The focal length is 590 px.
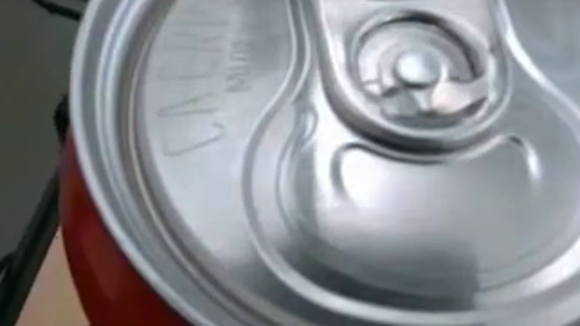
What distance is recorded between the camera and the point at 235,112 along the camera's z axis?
5.9cm

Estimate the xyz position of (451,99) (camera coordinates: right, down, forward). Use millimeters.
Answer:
(16, -6, 58)

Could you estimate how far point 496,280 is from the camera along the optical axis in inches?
2.14

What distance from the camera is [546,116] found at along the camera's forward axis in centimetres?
6.0

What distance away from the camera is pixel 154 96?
60 millimetres

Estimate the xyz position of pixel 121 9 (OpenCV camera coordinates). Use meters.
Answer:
(-0.018, -0.016, 0.063)

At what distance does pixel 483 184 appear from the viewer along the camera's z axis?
57 mm

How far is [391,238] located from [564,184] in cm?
1.9

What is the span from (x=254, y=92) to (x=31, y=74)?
186.8cm

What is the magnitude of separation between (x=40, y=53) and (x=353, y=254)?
196.7cm

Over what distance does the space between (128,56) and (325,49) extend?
20 mm

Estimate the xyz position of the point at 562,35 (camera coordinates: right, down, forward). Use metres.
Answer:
(0.029, -0.013, 0.064)

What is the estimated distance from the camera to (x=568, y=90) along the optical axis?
0.062m

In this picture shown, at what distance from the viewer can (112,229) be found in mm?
55

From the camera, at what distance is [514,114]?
0.197 feet

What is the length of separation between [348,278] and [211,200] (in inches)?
0.59

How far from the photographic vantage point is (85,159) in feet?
0.184
